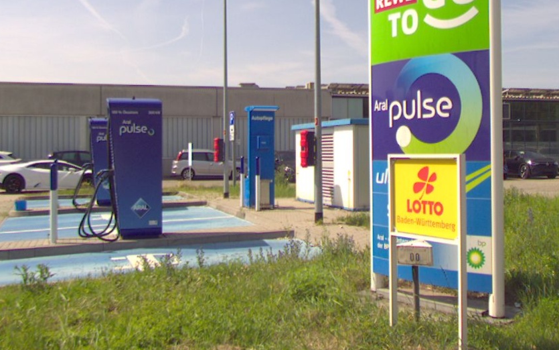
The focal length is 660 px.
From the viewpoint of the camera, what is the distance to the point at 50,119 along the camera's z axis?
1309 inches

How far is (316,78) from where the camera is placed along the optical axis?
1183cm

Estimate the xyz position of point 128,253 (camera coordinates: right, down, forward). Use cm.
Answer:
(-225, 112, 1004)

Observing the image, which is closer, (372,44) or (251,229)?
(372,44)

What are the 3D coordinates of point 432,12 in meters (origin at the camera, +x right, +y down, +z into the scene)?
(1.30, -1.33, 5.59)

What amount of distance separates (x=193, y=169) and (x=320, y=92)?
21.5m

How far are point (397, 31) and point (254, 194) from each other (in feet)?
31.2

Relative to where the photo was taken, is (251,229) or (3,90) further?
(3,90)

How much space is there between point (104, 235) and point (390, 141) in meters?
6.50

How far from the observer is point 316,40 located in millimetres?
11840

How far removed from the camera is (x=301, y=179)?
1714 cm

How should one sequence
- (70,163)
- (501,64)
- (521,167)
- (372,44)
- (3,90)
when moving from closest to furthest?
(501,64), (372,44), (70,163), (3,90), (521,167)

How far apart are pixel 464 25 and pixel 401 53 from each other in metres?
0.67

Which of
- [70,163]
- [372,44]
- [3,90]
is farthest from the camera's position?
[3,90]

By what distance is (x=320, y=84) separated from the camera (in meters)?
11.9

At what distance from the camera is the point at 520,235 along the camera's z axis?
874 cm

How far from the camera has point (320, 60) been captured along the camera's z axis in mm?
11857

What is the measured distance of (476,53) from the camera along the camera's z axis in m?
5.34

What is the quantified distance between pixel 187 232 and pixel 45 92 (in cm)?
2444

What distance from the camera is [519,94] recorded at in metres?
42.8

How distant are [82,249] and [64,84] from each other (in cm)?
2473

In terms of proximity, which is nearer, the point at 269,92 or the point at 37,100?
the point at 37,100

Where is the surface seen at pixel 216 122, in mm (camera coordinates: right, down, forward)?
(-3331, -2717, 35521)
